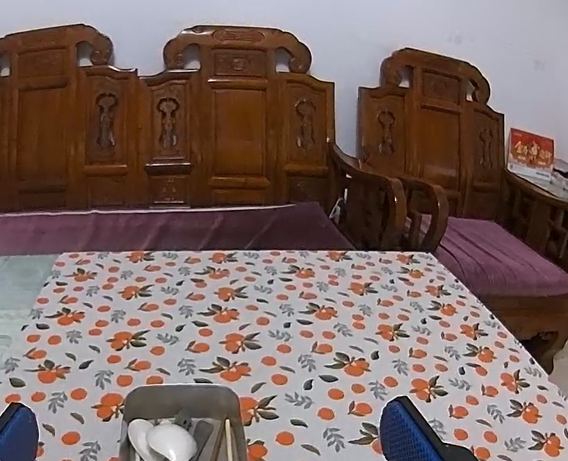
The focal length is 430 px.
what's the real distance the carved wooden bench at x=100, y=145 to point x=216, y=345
1.06m
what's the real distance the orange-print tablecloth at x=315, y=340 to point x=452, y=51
1.50m
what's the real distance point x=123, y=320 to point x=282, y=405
0.29m
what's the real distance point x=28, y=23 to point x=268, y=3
0.88m
